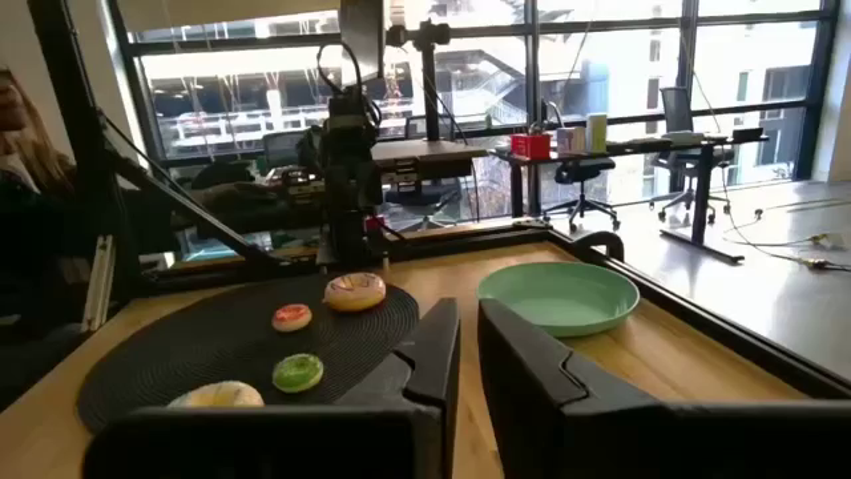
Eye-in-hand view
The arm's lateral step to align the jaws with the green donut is 5.6 inches to the left.
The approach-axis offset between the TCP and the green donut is 9.8 inches.
